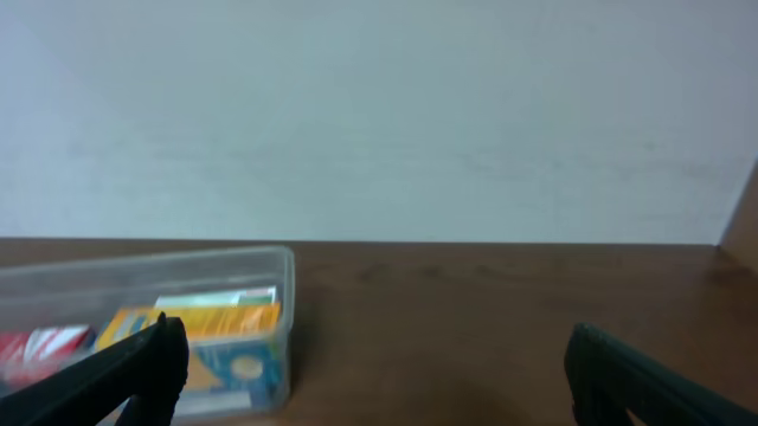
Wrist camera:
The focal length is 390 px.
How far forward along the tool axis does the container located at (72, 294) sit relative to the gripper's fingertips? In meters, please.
That'd be 0.24 m.
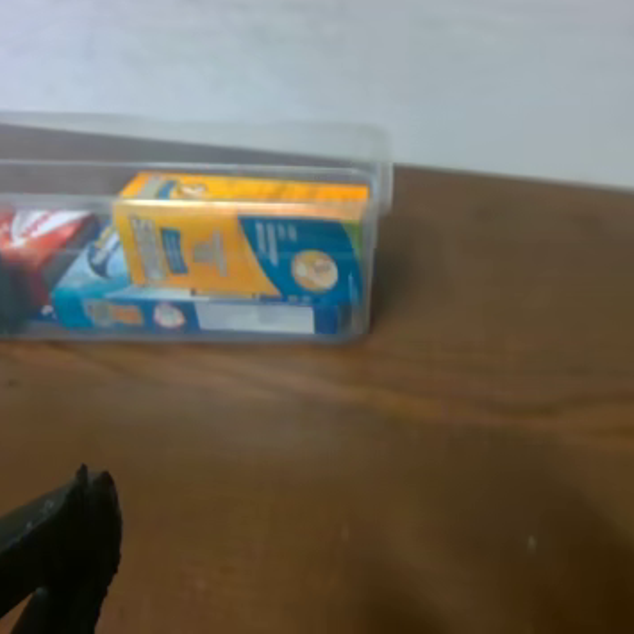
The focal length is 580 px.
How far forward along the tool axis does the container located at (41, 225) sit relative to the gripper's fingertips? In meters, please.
That'd be 0.22 m.
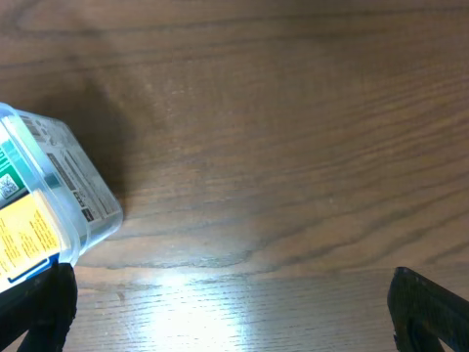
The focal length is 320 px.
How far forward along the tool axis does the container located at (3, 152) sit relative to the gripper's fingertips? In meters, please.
That'd be 0.11 m.
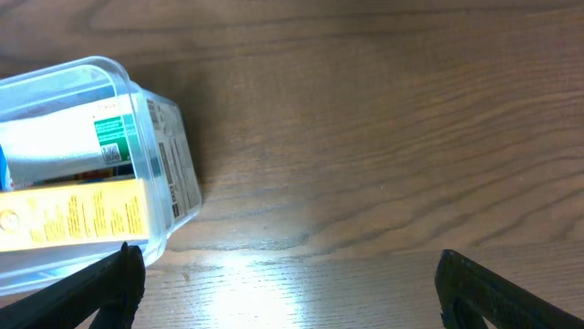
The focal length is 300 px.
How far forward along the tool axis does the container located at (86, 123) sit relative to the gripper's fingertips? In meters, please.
That'd be 0.11 m.
